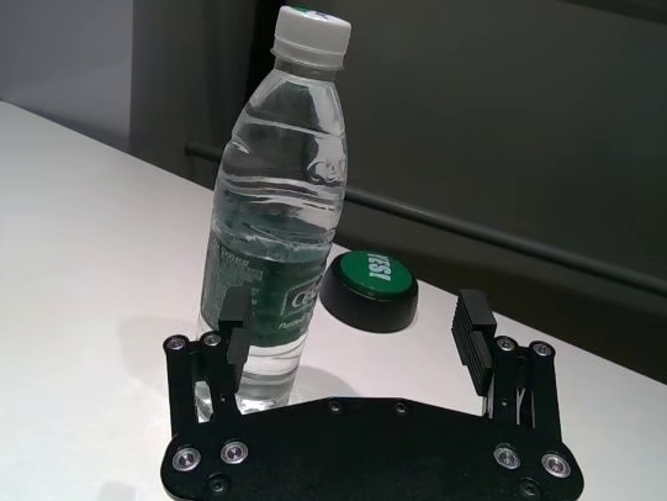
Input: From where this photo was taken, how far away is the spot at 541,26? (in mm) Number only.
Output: 783
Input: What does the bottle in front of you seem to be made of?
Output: Clear plastic
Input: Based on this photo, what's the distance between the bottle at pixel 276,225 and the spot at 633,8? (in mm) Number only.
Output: 565
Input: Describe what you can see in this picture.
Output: A clear bottle with a green label and a white cap stands on a white table beside a round green button with a black base, with the black jaws of my open gripper in the foreground.
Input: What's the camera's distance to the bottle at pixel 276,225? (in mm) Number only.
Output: 228
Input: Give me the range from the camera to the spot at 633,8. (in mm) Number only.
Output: 559
